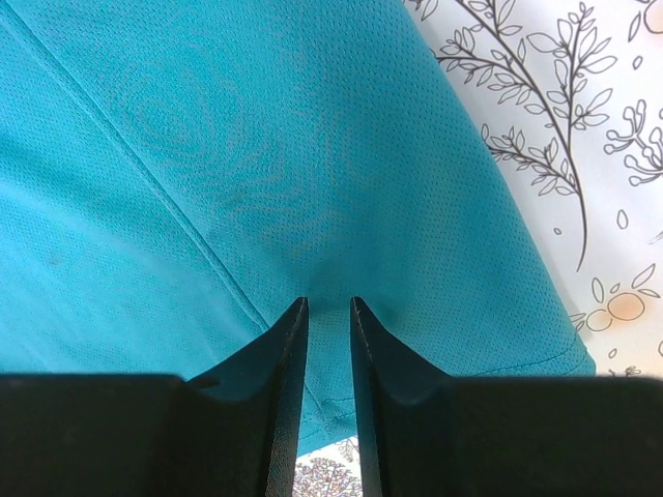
Looking from the camera, how much further away is pixel 35,297 than pixel 568,358 in m? Tell me briefly. Answer: 0.042 m farther.
Would pixel 29,50 be more than 0.22 m from the camera in this shot? Reply YES or NO. Answer: NO
does pixel 179,81 sit further than 0.2 m away from the lens
Reply YES or NO. Answer: NO
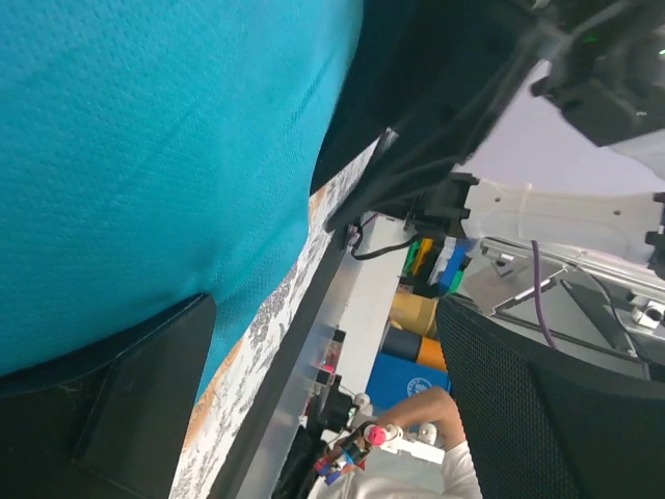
Looking from the camera, how much further away is pixel 302,290 than pixel 365,203 in m? Tell me briefly. Answer: 0.166 m farther.
Would pixel 200,184 be more than 0.05 m from the camera in this shot? Reply YES or NO. Answer: YES
does pixel 647,284 sit further than 0.3 m away from the lens
Reply YES or NO. Answer: YES
